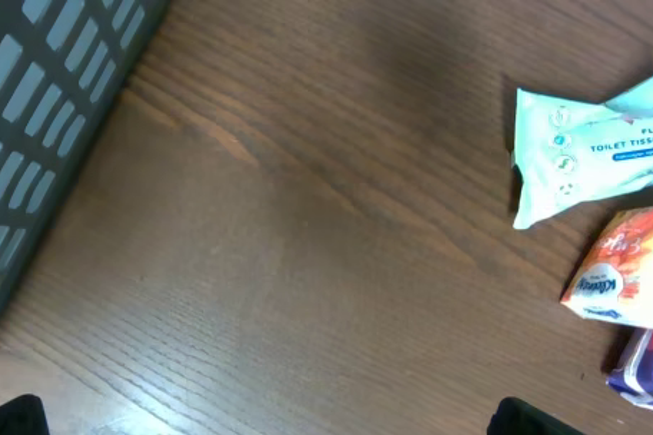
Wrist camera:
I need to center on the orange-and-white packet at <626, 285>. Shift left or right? right
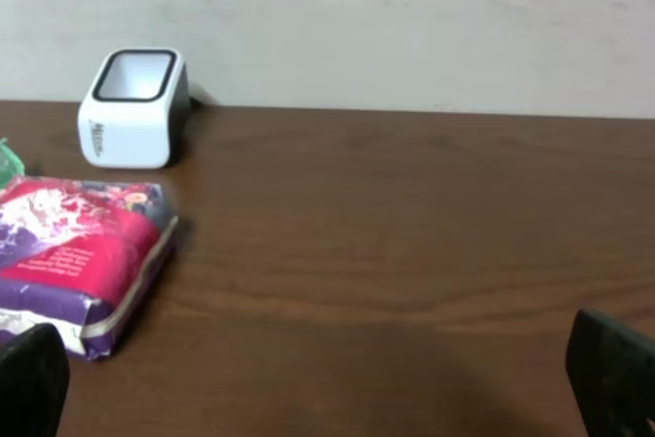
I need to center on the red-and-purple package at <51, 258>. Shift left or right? left
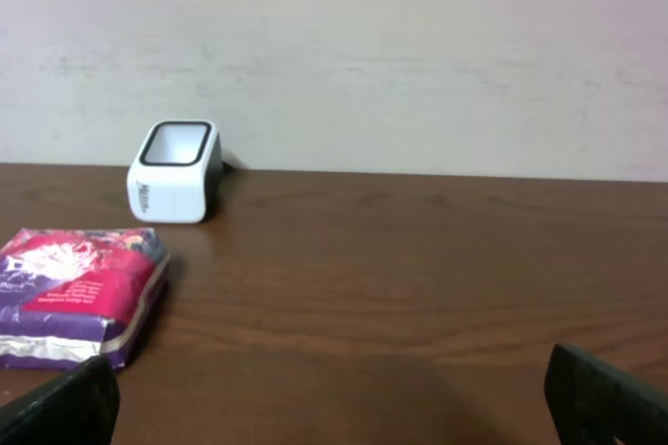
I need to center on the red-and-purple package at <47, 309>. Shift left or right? left
